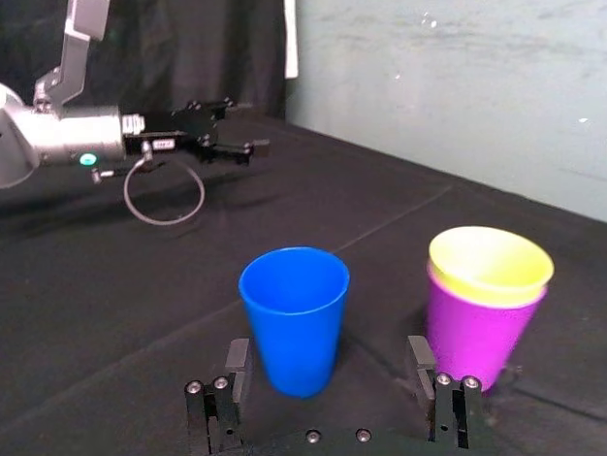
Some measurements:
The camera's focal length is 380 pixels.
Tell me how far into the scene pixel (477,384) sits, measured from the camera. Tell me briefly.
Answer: The range from the camera to pixel (477,384) is 14.8 centimetres.
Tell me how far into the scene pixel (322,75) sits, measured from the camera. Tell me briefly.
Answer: The range from the camera to pixel (322,75) is 110.8 centimetres.
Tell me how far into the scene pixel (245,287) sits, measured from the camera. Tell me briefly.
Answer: The range from the camera to pixel (245,287) is 22.3 centimetres.
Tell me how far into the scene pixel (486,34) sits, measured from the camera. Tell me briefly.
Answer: The range from the camera to pixel (486,34) is 71.2 centimetres.
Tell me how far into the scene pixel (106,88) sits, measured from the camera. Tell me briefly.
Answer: The range from the camera to pixel (106,88) is 77.8 centimetres.
